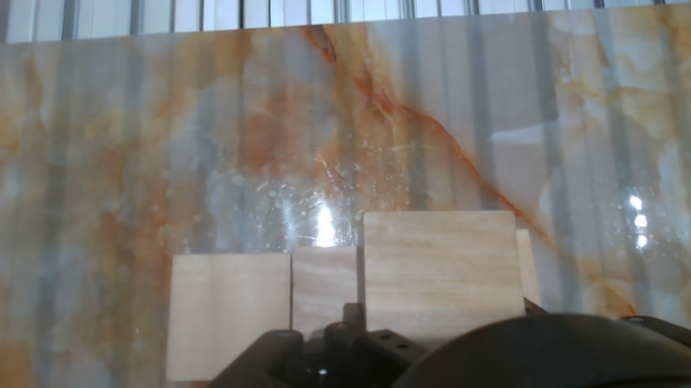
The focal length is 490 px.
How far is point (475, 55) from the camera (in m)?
0.333
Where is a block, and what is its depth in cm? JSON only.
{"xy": [229, 287], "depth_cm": 24.1}
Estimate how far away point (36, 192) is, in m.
0.304
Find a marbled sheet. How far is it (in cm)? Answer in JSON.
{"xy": [200, 141], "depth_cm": 31.4}
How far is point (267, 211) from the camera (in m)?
0.307
